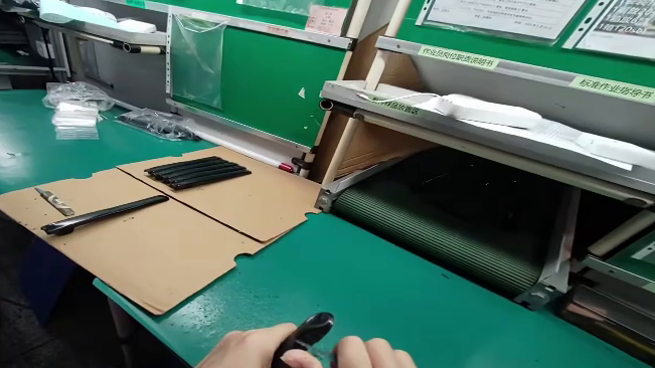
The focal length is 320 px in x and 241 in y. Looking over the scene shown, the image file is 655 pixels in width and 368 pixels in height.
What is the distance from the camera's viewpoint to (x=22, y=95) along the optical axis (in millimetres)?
1208

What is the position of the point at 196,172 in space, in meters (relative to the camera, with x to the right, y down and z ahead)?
(-0.343, -0.039, 0.800)

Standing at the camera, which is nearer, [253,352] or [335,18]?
[253,352]

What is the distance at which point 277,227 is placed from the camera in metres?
0.657

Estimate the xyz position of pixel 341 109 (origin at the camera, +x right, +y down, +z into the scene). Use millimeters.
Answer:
(22, -190, 650)

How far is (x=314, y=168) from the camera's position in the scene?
94.9 cm

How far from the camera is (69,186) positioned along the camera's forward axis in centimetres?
113.3

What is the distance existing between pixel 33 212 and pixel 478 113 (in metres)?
0.813

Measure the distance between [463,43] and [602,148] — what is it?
1.078ft

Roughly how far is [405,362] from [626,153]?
1.511ft

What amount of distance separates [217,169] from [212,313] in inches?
21.15

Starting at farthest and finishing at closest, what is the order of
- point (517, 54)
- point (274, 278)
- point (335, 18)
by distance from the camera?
point (335, 18) > point (517, 54) > point (274, 278)

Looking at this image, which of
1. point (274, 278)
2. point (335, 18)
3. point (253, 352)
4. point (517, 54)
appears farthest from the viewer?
point (335, 18)

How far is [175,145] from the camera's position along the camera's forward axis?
0.991 metres

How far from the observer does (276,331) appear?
245mm

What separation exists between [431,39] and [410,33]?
46mm

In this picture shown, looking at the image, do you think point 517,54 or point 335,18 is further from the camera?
point 335,18

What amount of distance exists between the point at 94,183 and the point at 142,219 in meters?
0.827

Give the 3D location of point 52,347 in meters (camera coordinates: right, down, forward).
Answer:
(-1.038, 0.815, 1.021)

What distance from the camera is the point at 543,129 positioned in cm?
59.0

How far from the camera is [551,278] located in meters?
0.603

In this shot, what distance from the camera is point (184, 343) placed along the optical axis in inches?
14.95
